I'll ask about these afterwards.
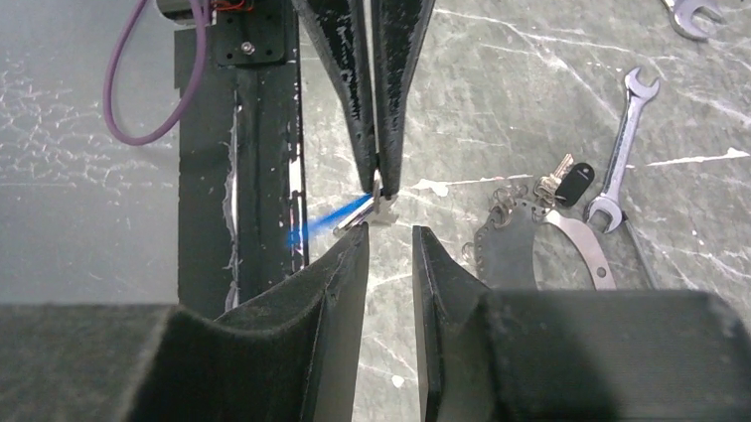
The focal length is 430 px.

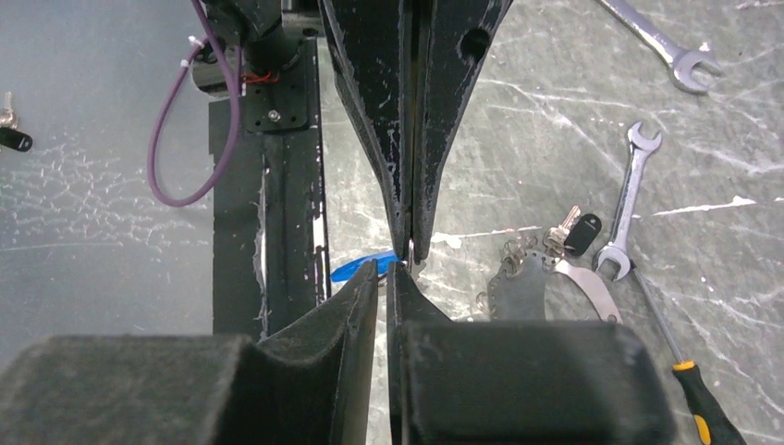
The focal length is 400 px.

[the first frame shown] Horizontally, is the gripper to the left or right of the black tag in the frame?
left
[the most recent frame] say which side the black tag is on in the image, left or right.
right
